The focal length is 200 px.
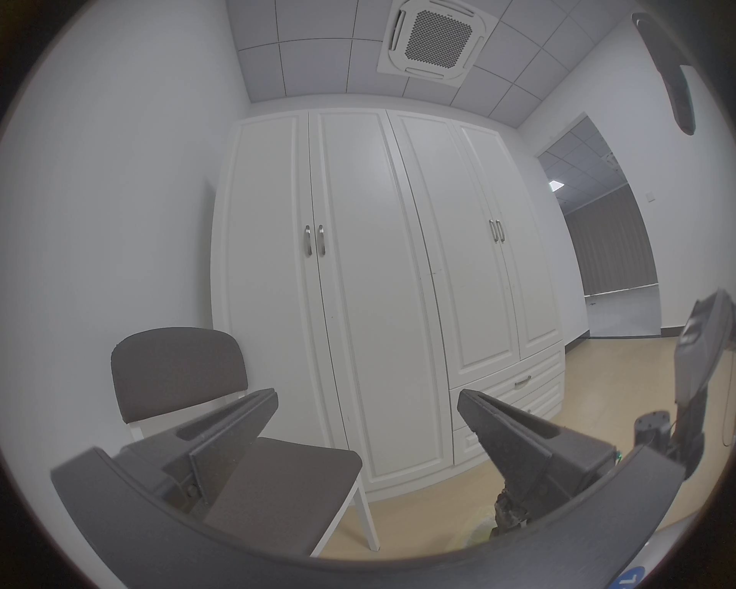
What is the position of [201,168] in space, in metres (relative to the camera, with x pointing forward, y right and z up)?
(0.767, -0.900, 0.689)

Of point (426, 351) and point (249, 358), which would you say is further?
point (426, 351)

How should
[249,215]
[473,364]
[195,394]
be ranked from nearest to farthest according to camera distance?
[195,394], [249,215], [473,364]

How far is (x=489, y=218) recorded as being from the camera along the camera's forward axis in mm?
803

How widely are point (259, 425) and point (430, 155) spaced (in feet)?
3.53

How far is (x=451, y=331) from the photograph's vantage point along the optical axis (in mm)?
702

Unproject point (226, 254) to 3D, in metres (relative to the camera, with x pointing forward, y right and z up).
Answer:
(0.610, -0.497, 0.144)

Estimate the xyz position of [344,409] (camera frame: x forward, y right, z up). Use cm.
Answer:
(61.0, -7.6, -38.1)

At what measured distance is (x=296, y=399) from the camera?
59.0 cm

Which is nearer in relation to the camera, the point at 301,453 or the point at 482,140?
the point at 301,453

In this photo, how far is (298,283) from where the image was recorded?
0.64 m

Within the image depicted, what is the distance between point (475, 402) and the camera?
0.259ft

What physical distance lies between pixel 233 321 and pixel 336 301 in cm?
36.0

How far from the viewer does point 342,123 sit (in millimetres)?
752

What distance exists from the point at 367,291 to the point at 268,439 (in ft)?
1.88

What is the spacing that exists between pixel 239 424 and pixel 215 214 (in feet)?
2.78

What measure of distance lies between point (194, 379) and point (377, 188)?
2.858 ft

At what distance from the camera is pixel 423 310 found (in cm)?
69.3

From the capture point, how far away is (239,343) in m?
0.58

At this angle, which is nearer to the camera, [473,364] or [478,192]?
[473,364]

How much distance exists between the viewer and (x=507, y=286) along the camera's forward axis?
772mm

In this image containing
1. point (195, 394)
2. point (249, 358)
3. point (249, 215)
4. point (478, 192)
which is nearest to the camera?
point (195, 394)

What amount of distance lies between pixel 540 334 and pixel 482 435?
1078mm
